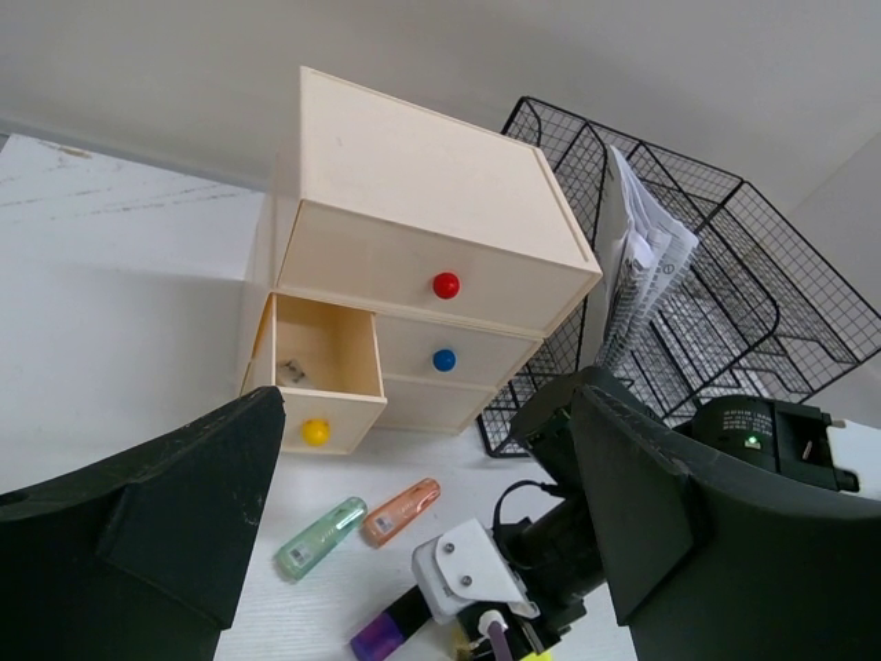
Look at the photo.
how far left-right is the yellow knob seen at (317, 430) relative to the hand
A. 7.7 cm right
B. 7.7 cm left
B.
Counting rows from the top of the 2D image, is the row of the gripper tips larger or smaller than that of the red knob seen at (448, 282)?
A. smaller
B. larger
B.
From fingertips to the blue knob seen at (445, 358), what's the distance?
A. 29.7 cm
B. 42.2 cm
A.
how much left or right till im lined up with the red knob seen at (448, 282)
0.9 cm right.
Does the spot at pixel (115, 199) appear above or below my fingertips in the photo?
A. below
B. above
B.
